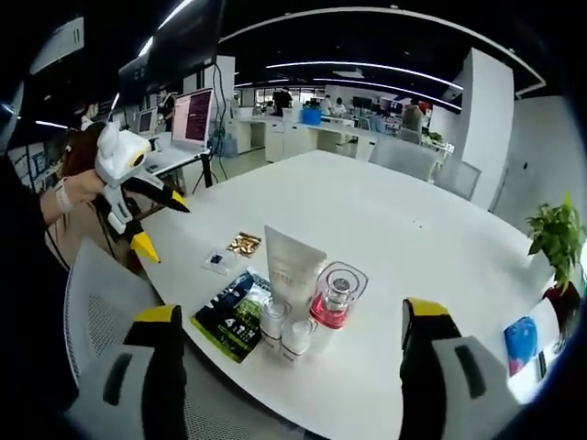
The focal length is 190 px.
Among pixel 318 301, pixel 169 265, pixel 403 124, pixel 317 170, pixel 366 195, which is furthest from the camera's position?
pixel 403 124

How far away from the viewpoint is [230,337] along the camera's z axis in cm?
23.7

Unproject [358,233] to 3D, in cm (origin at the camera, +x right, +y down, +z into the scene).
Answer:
(17.0, 3.6, 47.7)

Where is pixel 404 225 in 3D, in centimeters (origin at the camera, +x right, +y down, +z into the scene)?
(33.6, 2.0, 51.2)

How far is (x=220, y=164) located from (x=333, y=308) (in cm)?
342.2

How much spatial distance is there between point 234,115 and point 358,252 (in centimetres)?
385.6

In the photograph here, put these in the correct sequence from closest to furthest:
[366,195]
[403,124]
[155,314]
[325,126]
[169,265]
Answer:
[155,314] → [169,265] → [366,195] → [325,126] → [403,124]

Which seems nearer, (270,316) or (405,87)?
(270,316)

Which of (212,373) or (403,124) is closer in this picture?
(212,373)

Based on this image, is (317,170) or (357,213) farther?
(317,170)

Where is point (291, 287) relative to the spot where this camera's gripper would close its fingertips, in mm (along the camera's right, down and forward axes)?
(-12, 8, 44)

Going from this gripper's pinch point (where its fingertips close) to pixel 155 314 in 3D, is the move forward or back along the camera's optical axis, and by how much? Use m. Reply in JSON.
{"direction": "back", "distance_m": 0.055}

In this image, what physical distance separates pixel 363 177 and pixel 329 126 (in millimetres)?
2191

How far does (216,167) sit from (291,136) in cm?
135.8

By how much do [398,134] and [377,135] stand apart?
1.000 m

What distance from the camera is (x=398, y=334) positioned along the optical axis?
0.241 m

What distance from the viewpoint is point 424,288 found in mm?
318

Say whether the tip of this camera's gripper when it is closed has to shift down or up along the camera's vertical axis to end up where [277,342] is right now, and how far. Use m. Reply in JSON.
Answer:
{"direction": "down", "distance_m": 0.078}

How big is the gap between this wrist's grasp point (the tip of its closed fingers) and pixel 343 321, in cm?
6.0

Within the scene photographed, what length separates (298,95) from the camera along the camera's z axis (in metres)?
4.884

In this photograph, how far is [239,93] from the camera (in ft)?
15.592

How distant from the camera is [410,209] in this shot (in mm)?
603

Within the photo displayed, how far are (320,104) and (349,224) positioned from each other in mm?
5604

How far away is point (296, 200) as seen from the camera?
0.612 metres

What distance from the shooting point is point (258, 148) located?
387.2 centimetres

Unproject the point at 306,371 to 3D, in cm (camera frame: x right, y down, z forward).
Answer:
(2.0, 20.7, 20.2)

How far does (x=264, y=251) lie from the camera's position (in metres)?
0.408
